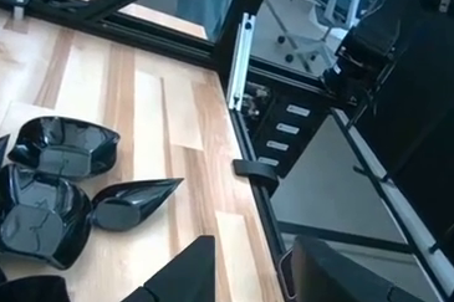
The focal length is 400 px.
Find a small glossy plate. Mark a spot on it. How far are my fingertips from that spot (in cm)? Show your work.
Where the fingertips would meet: pixel (257, 257), depth ~ 11.0 cm
Small glossy plate: pixel (66, 147), depth ~ 37.6 cm
Forward = object depth - fingertip depth = 37.6 - 11.0 = 26.6 cm
Right of the fingertips ~ -15.4 cm
Down from the fingertips ~ -5.6 cm
Total distance = sqrt(forward**2 + right**2 + down**2) = sqrt(26.6**2 + (-15.4)**2 + (-5.6)**2) = 31.2 cm
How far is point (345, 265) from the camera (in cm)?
8.5
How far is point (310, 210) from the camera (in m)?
2.036
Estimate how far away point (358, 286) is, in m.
0.075
